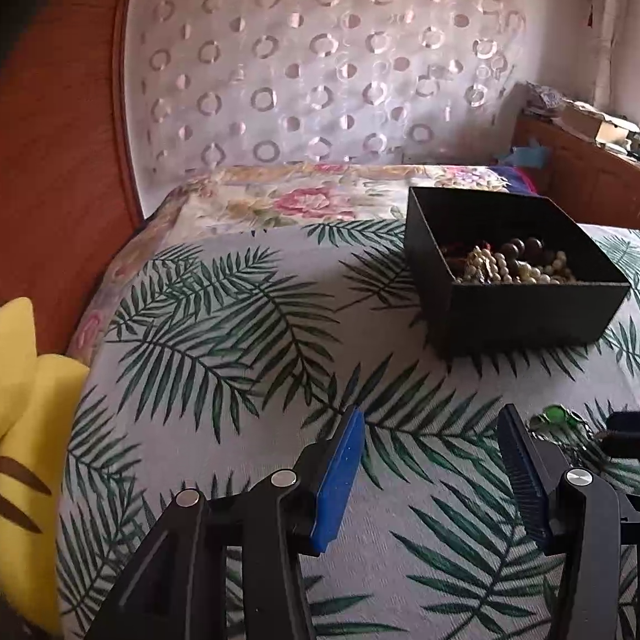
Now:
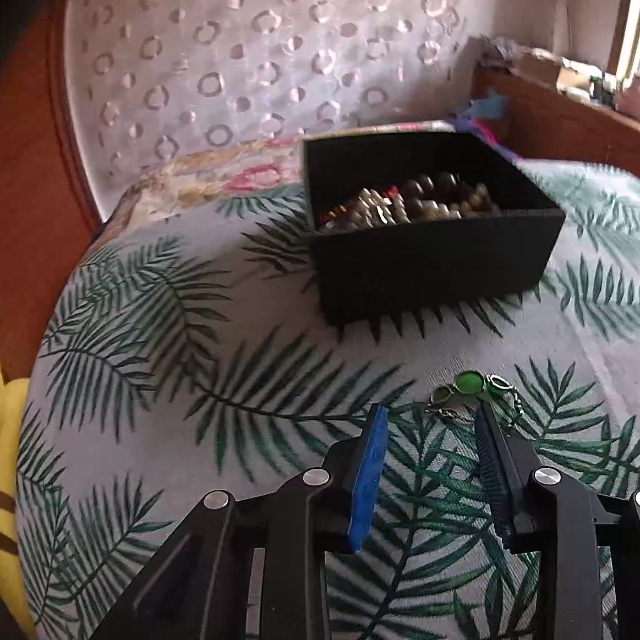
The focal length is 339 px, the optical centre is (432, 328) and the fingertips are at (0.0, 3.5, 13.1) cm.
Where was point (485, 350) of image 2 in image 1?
[562, 390]
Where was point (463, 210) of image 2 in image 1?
[549, 273]
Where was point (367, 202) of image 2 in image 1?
[482, 259]
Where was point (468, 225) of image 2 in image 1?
[561, 289]
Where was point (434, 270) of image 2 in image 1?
[532, 322]
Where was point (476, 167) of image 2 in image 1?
[558, 234]
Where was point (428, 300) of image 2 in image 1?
[519, 345]
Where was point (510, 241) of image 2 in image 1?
[589, 304]
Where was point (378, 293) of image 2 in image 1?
[487, 336]
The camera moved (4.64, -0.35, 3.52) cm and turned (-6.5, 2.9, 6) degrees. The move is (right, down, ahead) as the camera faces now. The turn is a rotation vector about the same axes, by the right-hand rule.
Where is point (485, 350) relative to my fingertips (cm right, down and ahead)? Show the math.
Match in image 1: (562, 390)
Lens distortion: too large to triangulate
Estimated depth ~ 16.7 cm
Right of the camera = (x - centre x) * depth / focal length = (485 - 432) * 16.7 / 339 = 2.6 cm
Down from the camera = (y - centre y) * depth / focal length = (350 - 328) * 16.7 / 339 = 1.1 cm
Offset = (right, down, depth) - fingertips = (2.6, 1.1, 16.7) - (0.0, 3.5, 13.1) = (2.6, -2.4, 3.6) cm
Between the fingers? no
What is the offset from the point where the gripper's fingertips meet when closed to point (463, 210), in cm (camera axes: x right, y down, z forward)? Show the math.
Match in image 1: (549, 273)
Lens distortion: small
Without the rotation = (549, 273) rotated by (6.5, -2.9, -6) degrees = (525, 223)
Shift in x = 525 - 463 = 62 px
Pixels from centre = 525 - 432 = 93 px
Depth = (focal length * move right - pixels from centre * move ahead) / shift = (339 * 4.64 - 93 * 3.52) / 62 = (1572.96 - 327.36) / 62 = 1245.6 / 62 = 20.1 cm
Right of the camera ~ 1.9 cm
Down from the camera ~ -7.3 cm
Offset = (right, down, depth) - fingertips = (1.9, -7.3, 20.1) - (0.0, 3.5, 13.1) = (1.9, -10.8, 7.0) cm
Between the fingers? no
